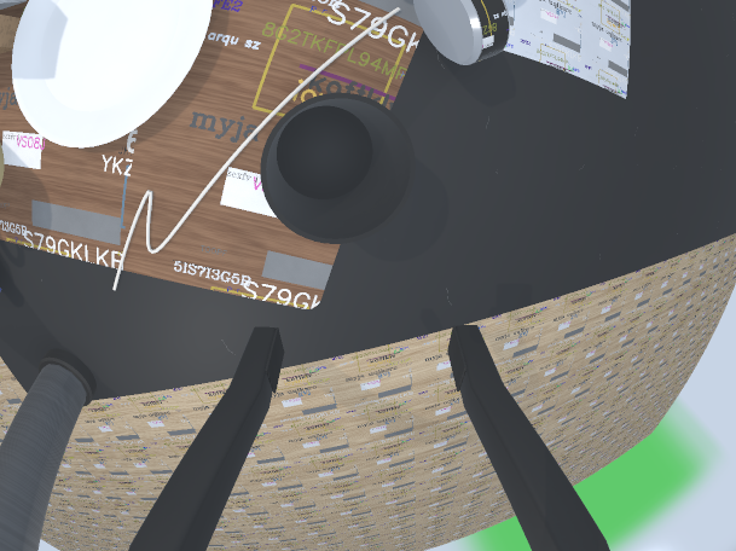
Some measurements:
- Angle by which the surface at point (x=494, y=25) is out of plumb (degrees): 64
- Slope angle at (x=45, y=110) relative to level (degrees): 23
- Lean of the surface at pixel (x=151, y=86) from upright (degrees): 68
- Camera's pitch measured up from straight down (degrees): 31
